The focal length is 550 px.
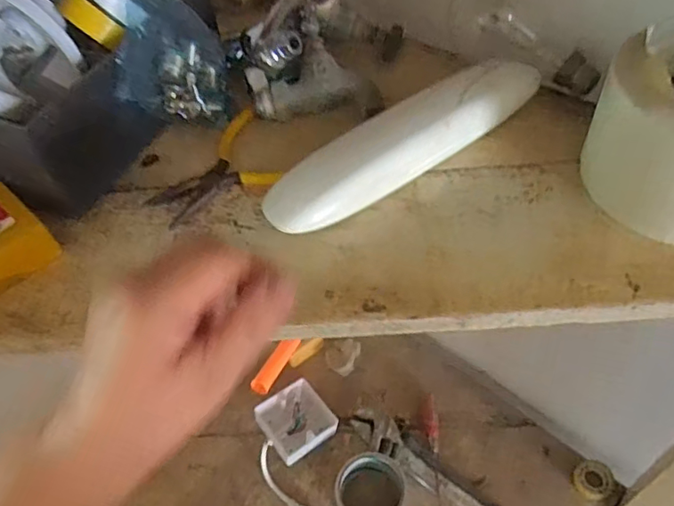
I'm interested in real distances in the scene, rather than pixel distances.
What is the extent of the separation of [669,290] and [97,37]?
0.392 meters

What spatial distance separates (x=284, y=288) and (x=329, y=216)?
11.2 cm

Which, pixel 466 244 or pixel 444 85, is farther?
pixel 444 85

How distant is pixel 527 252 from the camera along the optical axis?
0.320 metres

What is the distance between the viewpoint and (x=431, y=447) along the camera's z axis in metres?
0.718

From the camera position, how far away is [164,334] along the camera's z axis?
8.18 inches

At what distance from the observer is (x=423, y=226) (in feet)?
1.115

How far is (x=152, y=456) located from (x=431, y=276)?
174mm

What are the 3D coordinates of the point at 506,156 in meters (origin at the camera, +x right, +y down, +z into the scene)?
(0.114, -0.065, 0.370)

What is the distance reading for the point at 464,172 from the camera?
0.362m

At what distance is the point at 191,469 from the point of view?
0.735m

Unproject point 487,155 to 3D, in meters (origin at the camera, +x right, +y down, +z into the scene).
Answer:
(0.102, -0.066, 0.372)

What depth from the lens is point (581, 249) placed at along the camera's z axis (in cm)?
31.6

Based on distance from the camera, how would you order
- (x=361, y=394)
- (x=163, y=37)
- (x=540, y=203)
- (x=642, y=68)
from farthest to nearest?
1. (x=361, y=394)
2. (x=163, y=37)
3. (x=540, y=203)
4. (x=642, y=68)

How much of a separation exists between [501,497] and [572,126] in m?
0.508

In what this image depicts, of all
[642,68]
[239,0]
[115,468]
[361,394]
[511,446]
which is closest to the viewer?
[115,468]

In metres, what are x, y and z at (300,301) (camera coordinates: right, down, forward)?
(-0.020, 0.027, 0.309)

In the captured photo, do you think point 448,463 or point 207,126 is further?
point 448,463

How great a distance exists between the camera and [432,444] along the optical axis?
0.719 metres

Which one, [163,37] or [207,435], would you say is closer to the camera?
[163,37]

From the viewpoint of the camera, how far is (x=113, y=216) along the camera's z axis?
367 millimetres

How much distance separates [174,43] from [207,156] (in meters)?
0.084

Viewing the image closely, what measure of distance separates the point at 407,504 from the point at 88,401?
0.547 metres
